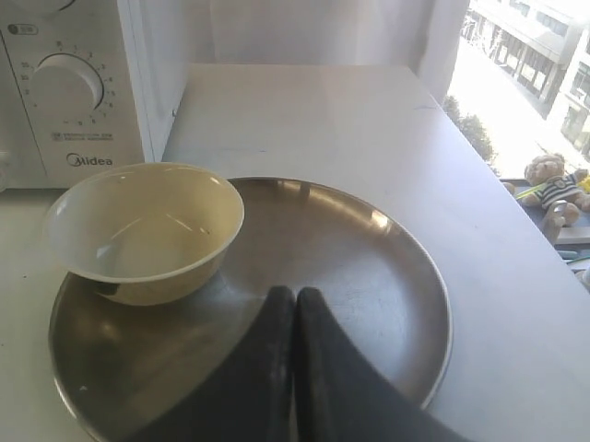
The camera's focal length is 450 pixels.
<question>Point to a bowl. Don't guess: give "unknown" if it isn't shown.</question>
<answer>(x=142, y=230)</answer>
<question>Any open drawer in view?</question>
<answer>no</answer>
